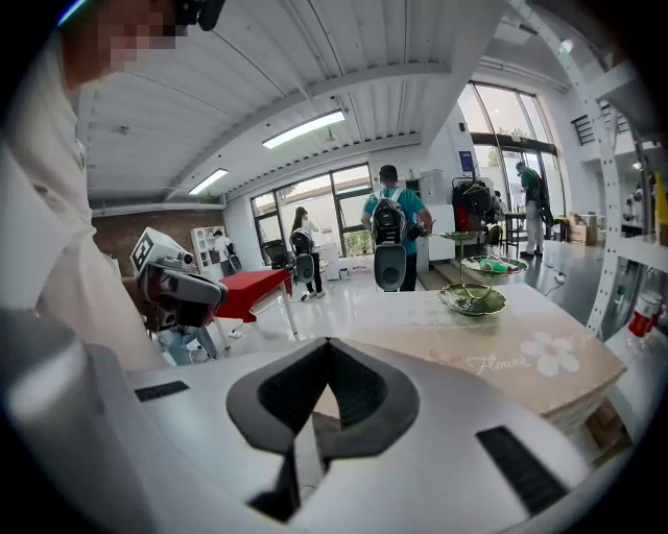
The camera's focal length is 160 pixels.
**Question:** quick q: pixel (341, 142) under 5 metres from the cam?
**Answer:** Yes

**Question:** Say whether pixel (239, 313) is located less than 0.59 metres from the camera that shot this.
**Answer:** No

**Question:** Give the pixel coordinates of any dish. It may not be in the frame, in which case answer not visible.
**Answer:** (472, 301)

